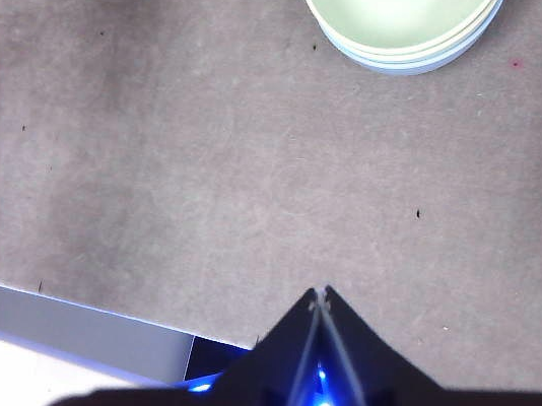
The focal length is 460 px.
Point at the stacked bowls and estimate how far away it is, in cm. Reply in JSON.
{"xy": [404, 15], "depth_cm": 36.6}
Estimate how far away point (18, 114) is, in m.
0.460
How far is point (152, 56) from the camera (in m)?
0.428
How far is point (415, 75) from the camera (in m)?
0.366
